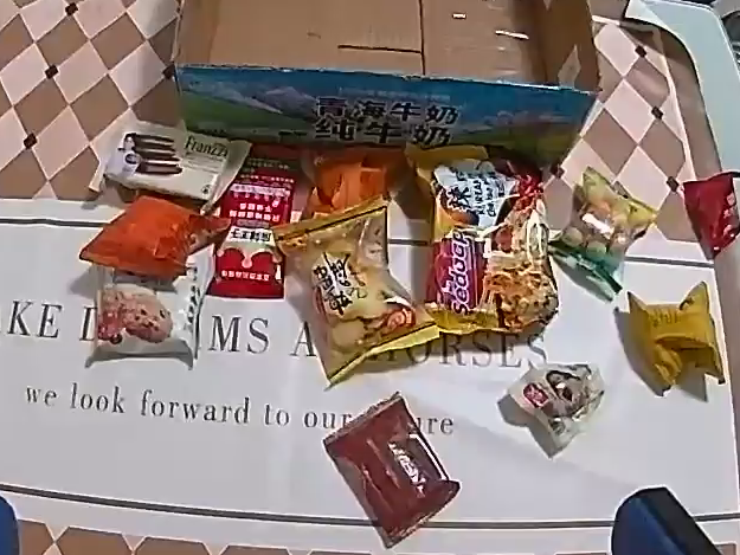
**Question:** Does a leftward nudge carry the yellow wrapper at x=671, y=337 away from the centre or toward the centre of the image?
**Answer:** toward the centre

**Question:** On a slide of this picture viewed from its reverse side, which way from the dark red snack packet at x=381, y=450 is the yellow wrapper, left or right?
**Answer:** left

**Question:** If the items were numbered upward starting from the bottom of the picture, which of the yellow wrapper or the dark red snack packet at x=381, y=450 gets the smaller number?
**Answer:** the dark red snack packet

